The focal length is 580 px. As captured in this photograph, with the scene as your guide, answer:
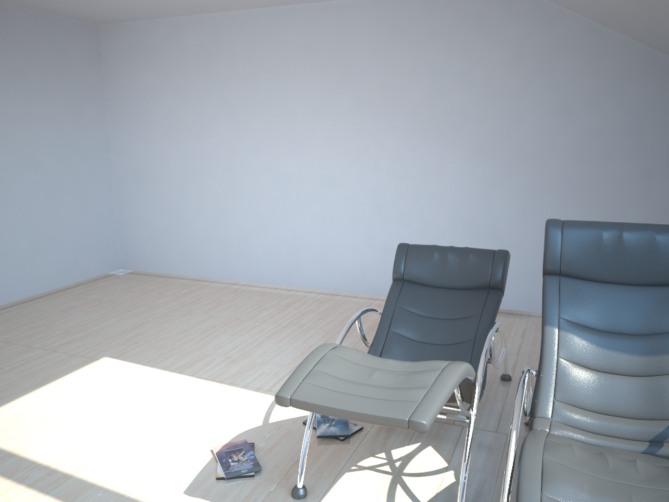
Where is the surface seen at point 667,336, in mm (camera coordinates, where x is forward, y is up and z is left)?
(2647, -390, -1521)

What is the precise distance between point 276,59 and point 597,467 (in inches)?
195

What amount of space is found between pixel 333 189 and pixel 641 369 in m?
3.78

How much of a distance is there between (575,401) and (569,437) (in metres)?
0.18

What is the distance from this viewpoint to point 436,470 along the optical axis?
2970mm

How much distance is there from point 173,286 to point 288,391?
4.56 meters

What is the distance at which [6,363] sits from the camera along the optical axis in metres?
4.41

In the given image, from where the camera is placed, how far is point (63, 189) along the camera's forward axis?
6375 mm

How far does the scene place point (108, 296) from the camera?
244 inches

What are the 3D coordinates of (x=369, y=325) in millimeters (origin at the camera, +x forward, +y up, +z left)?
(5190, -670, -313)

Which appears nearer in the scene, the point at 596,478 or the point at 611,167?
the point at 596,478

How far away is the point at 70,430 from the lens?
341 centimetres

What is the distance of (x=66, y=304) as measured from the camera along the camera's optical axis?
5.91m

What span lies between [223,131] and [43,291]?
259 centimetres

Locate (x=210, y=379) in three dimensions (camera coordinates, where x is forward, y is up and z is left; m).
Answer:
(4.09, -0.91, 0.88)

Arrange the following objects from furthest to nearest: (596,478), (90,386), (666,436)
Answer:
(90,386), (666,436), (596,478)

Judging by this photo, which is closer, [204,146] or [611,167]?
[611,167]

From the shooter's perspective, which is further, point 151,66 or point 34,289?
point 151,66

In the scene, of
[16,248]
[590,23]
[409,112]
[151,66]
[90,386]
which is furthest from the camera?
[151,66]

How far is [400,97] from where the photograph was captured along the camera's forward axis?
5.50 metres

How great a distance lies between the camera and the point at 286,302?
5.93 metres

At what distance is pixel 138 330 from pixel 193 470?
2.40 metres

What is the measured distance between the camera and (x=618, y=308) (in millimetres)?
2793
